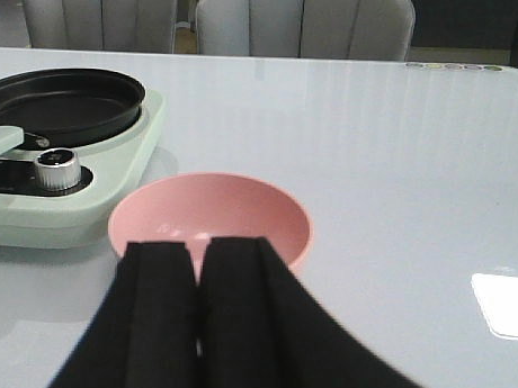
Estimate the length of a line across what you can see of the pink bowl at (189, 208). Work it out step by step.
Real span ≈ 13.1 cm
Edges: (108, 224), (311, 224)
Span in pixels = 311 − 108 = 203 px
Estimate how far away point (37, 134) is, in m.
0.457
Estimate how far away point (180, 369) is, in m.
0.077
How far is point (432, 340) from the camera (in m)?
0.344
